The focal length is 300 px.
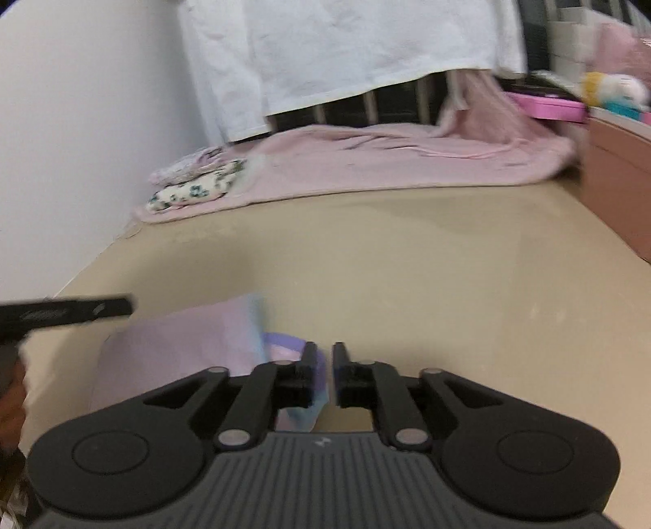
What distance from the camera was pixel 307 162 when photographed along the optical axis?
0.55 m

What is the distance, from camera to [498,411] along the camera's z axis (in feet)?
0.20

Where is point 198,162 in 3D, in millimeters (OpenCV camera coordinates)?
(-232, -211, 492)

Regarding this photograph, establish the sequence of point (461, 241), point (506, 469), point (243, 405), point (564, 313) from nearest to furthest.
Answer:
point (506, 469) < point (243, 405) < point (564, 313) < point (461, 241)

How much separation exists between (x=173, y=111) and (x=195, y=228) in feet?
1.64

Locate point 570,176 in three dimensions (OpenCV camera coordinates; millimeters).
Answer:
(418, -174, 373)

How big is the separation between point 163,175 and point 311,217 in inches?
13.04

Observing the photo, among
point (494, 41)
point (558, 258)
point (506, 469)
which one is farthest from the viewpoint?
point (494, 41)

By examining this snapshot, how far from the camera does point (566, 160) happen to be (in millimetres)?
344

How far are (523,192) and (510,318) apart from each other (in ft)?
0.90

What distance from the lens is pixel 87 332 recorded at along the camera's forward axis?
0.29 m

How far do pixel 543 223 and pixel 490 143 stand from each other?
0.32 m

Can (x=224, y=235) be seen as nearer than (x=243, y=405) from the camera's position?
No

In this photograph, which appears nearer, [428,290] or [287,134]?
[428,290]

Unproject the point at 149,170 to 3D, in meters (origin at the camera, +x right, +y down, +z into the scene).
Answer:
(-0.445, -0.271, 0.640)

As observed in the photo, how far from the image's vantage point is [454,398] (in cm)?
7.0

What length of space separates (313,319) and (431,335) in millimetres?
94

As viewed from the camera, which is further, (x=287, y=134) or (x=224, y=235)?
(x=287, y=134)

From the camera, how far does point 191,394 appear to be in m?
0.08

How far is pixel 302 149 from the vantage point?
636 millimetres

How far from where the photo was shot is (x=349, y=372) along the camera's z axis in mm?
98

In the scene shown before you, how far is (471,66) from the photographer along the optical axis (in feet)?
1.42

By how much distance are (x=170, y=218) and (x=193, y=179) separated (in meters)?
0.09
